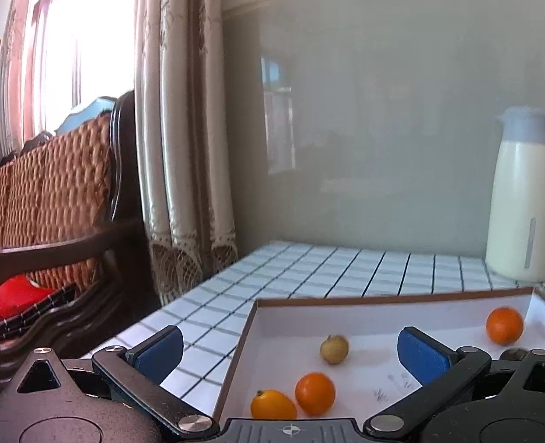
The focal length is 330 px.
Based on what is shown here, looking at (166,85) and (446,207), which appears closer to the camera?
(446,207)

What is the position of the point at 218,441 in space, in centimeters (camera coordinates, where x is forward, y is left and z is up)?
(5.3, 1.1, -4.2)

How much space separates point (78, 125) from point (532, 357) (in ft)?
3.689

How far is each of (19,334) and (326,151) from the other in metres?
0.780

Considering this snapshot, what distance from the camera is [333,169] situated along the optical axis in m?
0.637

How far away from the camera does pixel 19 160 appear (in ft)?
3.724

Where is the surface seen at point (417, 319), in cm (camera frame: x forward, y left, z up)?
(31.0, -15.3, -10.1)

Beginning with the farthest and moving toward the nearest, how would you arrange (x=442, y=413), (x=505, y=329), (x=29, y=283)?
(x=29, y=283) > (x=505, y=329) > (x=442, y=413)

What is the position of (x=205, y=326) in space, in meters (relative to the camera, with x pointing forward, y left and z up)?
(0.369, 0.080, -0.123)

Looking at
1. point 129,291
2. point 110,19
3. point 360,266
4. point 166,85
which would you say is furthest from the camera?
point 110,19

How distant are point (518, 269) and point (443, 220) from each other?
0.595 ft

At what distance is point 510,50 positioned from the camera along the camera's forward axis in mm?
422

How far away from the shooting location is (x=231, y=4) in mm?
672

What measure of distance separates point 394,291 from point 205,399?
0.296m

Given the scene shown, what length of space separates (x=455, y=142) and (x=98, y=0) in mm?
1470

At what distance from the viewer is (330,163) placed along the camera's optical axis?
637mm

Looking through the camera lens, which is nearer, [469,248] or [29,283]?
[469,248]

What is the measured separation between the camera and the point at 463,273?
0.457 metres

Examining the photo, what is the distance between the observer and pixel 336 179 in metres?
0.638

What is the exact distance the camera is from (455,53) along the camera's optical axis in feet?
1.564

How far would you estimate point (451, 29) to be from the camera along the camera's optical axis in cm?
46.8

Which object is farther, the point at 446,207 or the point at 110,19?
the point at 110,19

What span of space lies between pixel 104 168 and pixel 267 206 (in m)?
0.419
